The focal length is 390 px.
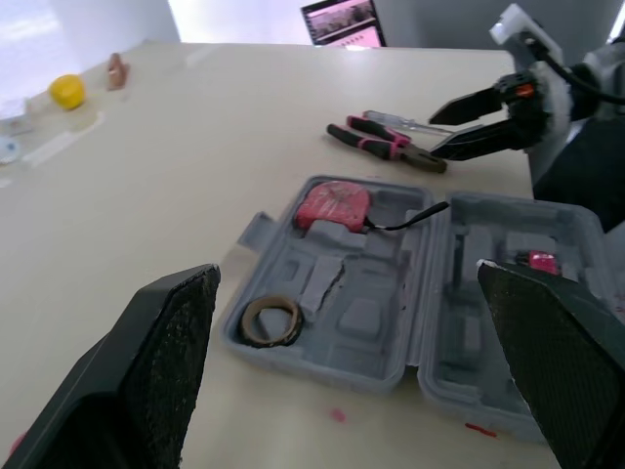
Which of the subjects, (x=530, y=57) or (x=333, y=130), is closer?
(x=530, y=57)

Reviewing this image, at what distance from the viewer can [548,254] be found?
0.907 feet

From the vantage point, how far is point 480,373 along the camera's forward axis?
223 mm

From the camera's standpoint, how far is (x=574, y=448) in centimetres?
6.7

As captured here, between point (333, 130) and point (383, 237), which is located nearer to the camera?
point (383, 237)

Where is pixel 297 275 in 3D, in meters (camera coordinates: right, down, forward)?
(-0.013, 0.025, 0.288)

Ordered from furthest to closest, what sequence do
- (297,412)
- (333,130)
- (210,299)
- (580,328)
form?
(333,130)
(297,412)
(210,299)
(580,328)

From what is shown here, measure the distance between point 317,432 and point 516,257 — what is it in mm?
188

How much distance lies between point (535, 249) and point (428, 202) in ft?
0.296

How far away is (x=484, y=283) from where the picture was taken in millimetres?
100

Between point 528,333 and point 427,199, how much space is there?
26.6 cm

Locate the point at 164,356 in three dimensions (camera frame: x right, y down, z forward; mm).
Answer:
(-26, 20, 68)

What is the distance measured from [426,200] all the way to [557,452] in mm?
280

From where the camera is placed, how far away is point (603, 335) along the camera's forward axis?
0.062 metres

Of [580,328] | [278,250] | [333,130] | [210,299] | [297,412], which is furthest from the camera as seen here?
[333,130]

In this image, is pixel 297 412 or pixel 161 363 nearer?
pixel 161 363

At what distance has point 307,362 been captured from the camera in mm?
231

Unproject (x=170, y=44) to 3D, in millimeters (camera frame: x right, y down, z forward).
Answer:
(-327, -444, 863)

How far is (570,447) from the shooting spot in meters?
0.068

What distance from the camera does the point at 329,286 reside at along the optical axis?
10.77 inches

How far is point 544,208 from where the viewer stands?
1.016 ft

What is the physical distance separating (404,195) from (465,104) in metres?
0.124

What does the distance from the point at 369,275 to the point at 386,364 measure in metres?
0.074
